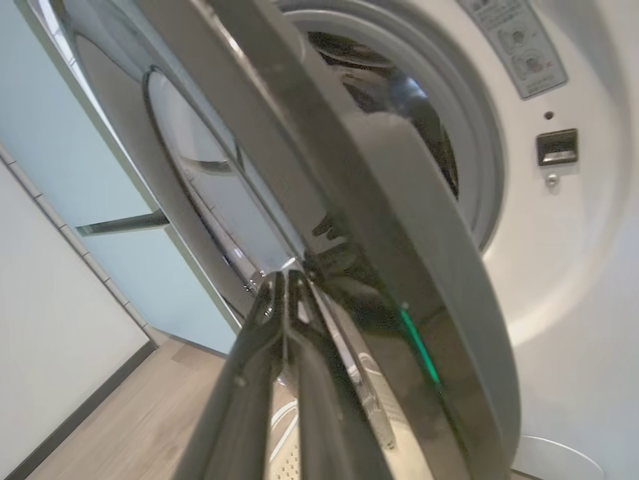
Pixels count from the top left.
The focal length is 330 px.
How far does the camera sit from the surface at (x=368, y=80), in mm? 222 mm, roughly.
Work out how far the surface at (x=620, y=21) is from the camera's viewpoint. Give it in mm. The camera is 149 mm from the surface at (x=620, y=21).
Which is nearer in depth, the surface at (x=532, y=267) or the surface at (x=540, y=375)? The surface at (x=532, y=267), I think.
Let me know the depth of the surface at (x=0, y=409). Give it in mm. It's roughly 965 mm from the lens.
